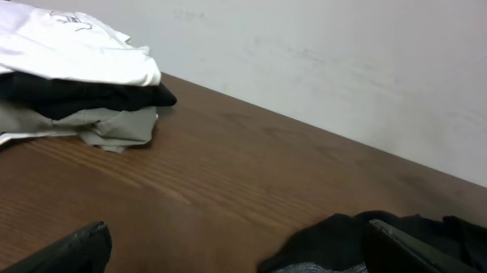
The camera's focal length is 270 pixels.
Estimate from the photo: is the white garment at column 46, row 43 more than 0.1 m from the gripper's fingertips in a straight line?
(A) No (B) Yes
B
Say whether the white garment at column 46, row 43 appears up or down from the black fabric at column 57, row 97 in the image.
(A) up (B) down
A
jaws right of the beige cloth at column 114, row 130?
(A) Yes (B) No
A
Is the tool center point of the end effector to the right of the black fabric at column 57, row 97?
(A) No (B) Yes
B
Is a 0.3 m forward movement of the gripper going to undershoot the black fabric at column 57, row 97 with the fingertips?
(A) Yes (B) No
B
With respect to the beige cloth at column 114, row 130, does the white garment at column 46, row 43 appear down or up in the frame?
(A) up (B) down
A
